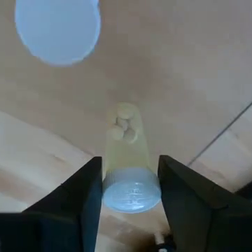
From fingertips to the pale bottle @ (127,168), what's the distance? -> approx. 1.2 centimetres
